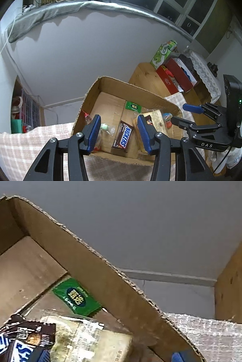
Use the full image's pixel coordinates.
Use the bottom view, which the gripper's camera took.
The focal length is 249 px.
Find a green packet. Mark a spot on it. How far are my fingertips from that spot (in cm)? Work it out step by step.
Where the fingertips would meet: pixel (110, 359), depth ≈ 12.9 cm
Green packet: pixel (76, 297), depth ≈ 23.8 cm
Ahead = object depth - fingertip depth = 23.8 - 12.9 = 10.9 cm
Right of the fingertips ≈ -3.2 cm
Down from the fingertips ≈ -3.0 cm
Straight-line distance = √(ahead² + right² + down²) = √(10.9² + (-3.2)² + (-3.0)²) = 11.7 cm
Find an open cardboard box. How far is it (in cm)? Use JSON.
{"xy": [127, 293], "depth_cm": 18.8}
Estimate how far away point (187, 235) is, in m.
0.741
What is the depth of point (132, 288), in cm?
17.9
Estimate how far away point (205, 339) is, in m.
0.220
